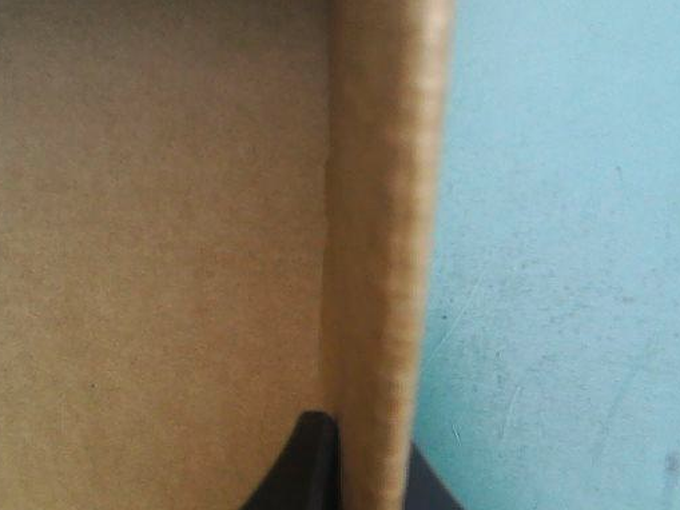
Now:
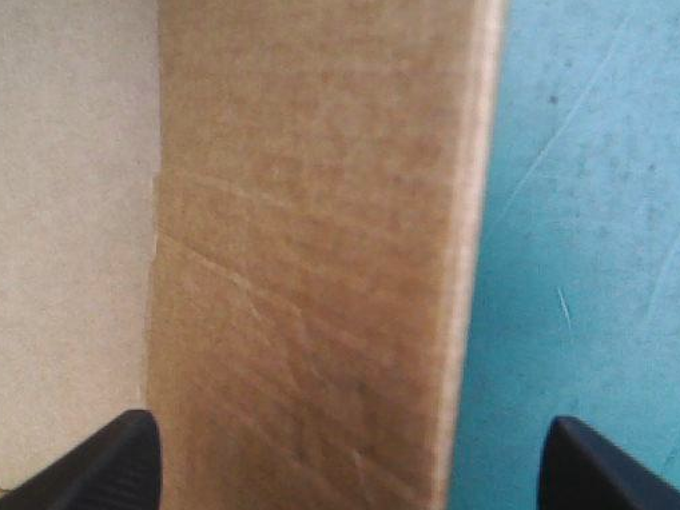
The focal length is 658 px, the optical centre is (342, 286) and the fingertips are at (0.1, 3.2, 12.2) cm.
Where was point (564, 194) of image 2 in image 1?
[452, 366]
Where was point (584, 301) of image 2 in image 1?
[467, 429]
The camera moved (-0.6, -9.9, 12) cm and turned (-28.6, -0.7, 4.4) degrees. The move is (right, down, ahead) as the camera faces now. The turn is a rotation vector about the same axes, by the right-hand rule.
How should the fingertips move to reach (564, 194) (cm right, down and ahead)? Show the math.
In image 1: (452, 366)
Lens distortion: small
Corrected for the turn = (452, 366) rotated by (28.6, 0.7, -4.4) degrees = (461, 15)
Disparity in y = 15 - 194 = -179 px
Pixels from centre = 15 - 286 = -271 px
Depth = (focal length * move down - pixels from centre * move ahead) / disparity = (658 * (-9.9) - (-271) * 12) / (-179) = (-6514.2 - (-3252)) / (-179) = -3262.2 / (-179) = 18.2 cm
Right of the camera = (x - centre x) * depth / focal length = (564 - 342) * 18.2 / 658 = 6.1 cm
Down from the camera = (y - centre y) * depth / focal length = (194 - 286) * 18.2 / 658 = -2.5 cm
From the fingertips = (right, down, depth) - fingertips = (6.1, -2.5, 18.2) - (0.1, 3.2, 12.2) = (6.0, -5.7, 6.0) cm
Between the fingers? no
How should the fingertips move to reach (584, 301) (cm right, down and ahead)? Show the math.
In image 1: (467, 429)
Lens distortion: small
Corrected for the turn = (467, 429) rotated by (28.6, 0.7, -4.4) degrees = (476, 82)
Disparity in y = 82 - 301 = -219 px
Pixels from centre = 82 - 286 = -204 px
Depth = (focal length * move down - pixels from centre * move ahead) / disparity = (658 * (-9.9) - (-204) * 12) / (-219) = (-6514.2 - (-2448)) / (-219) = -4066.2 / (-219) = 18.6 cm
Right of the camera = (x - centre x) * depth / focal length = (584 - 342) * 18.6 / 658 = 6.8 cm
Down from the camera = (y - centre y) * depth / focal length = (301 - 286) * 18.6 / 658 = 0.4 cm
From the fingertips = (right, down, depth) - fingertips = (6.8, 0.4, 18.6) - (0.1, 3.2, 12.2) = (6.7, -2.8, 6.4) cm
Between the fingers? no
